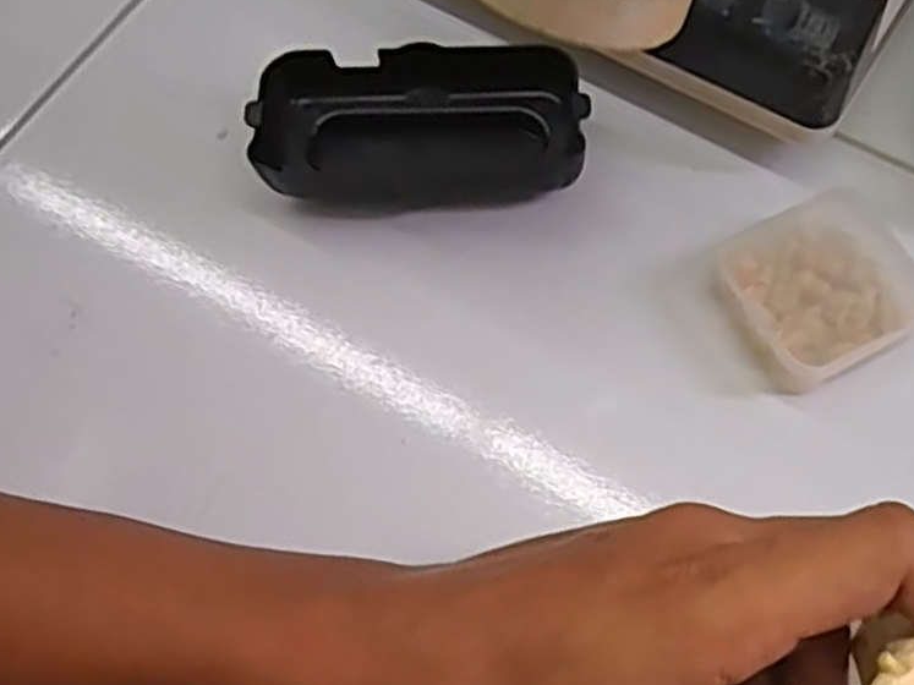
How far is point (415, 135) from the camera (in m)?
0.306
